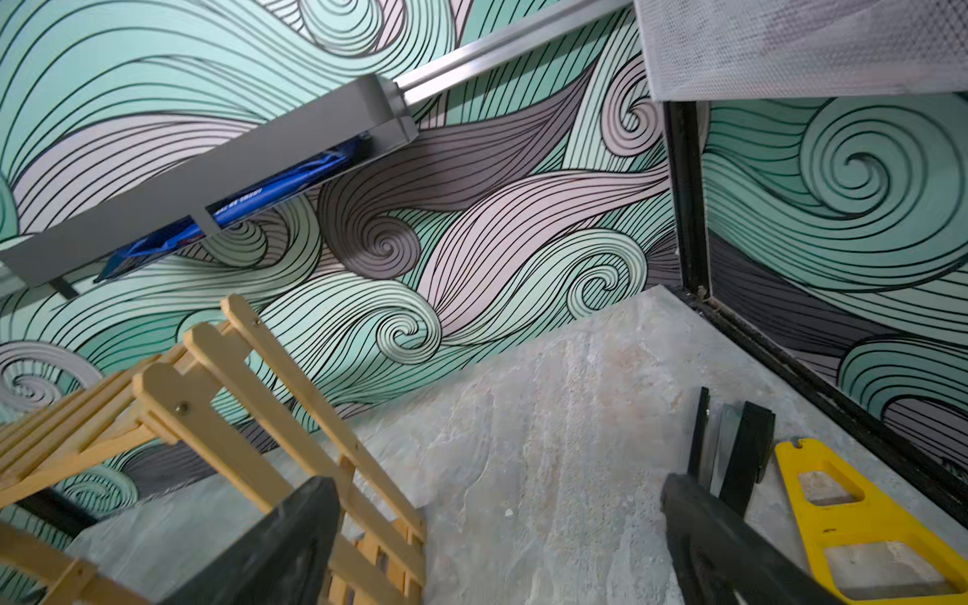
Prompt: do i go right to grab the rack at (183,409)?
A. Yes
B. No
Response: B

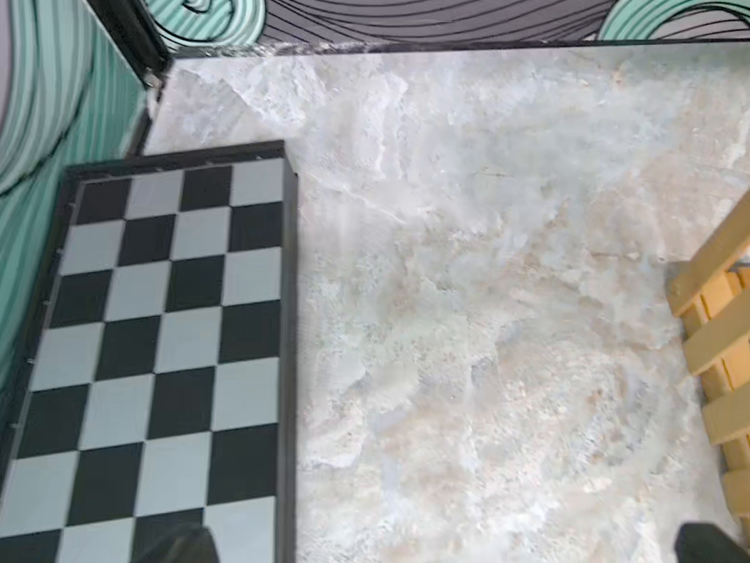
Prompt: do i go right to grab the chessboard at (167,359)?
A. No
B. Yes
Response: A

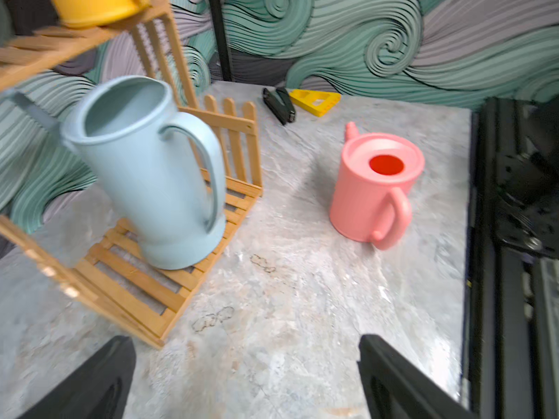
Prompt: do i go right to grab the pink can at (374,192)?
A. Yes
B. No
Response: A

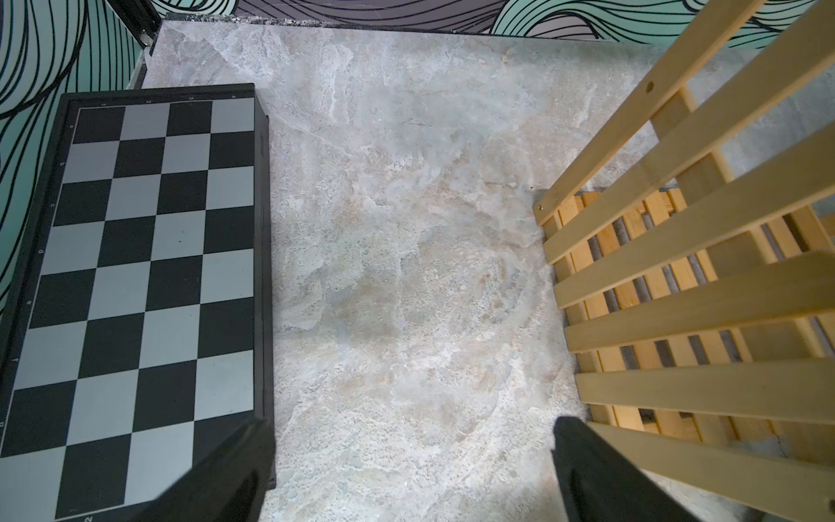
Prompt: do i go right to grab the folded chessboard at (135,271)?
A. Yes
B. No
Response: B

